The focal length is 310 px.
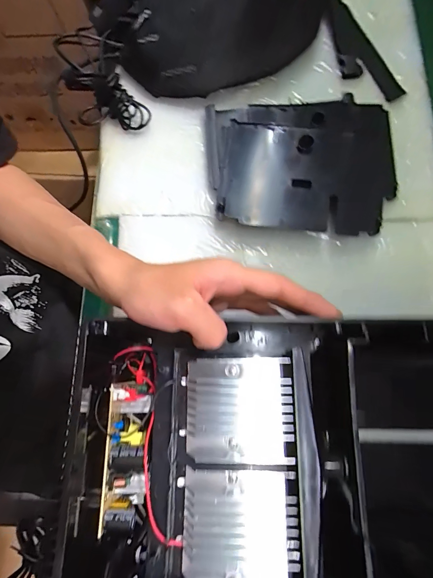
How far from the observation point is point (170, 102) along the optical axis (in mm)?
409

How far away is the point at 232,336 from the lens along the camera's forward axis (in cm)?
24.7

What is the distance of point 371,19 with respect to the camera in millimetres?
439

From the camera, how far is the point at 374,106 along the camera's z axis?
0.368 metres

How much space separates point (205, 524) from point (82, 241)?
213mm

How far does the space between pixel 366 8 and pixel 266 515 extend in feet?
2.017

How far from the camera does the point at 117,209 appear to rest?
376 mm

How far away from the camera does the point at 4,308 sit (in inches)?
11.83

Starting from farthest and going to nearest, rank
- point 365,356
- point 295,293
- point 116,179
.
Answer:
point 116,179
point 365,356
point 295,293

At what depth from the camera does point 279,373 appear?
21.9 cm

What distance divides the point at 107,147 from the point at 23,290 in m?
0.210

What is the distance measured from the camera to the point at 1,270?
27.6 centimetres

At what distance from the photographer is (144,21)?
14.86 inches

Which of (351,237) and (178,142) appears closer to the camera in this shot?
(351,237)

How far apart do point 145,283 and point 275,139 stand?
25.5cm

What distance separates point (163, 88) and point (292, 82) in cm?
17.0

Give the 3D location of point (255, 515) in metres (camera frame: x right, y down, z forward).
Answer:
(0.025, 0.145, 0.199)

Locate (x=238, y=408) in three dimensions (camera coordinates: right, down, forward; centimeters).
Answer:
(1.5, 8.2, 21.4)

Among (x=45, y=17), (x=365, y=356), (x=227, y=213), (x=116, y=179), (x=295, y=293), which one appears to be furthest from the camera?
(x=45, y=17)

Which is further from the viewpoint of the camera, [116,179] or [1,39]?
[1,39]

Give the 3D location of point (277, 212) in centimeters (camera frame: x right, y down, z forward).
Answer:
(6.7, -8.5, 34.5)

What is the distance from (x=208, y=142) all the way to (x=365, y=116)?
0.188 metres

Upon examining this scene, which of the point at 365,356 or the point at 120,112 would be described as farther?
the point at 120,112
